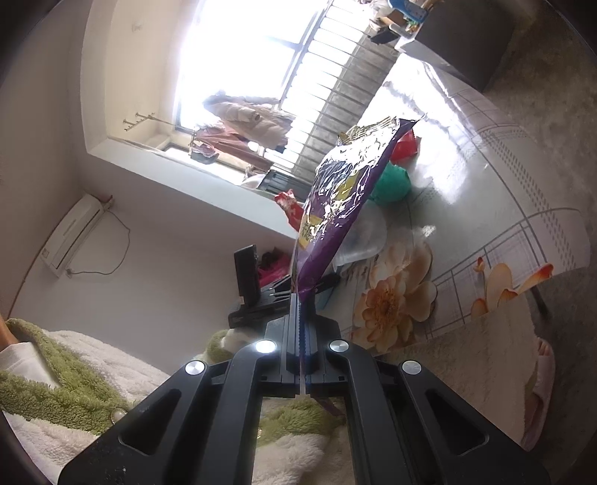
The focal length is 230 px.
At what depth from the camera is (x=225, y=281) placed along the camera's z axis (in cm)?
178.6

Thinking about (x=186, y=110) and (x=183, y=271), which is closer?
(x=183, y=271)

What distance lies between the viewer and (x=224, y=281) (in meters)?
1.787

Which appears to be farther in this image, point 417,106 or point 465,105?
point 417,106

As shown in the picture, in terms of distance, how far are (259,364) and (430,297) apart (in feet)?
0.512

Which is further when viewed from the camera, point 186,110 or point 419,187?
point 186,110

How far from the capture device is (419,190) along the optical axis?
0.242 meters

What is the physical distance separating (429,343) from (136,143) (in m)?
2.384

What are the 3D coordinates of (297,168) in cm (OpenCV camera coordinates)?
(-10.3, -95.3, 273.6)

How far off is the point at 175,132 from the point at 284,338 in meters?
3.115

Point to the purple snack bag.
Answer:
(335, 209)

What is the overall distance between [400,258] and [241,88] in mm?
2573

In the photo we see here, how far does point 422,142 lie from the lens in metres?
0.263

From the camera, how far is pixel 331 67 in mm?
1769

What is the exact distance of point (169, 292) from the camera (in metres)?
1.522

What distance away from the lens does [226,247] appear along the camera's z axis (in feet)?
5.813

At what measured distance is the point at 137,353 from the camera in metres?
1.141

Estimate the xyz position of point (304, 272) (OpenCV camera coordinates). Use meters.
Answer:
(-0.001, 0.013, 0.107)
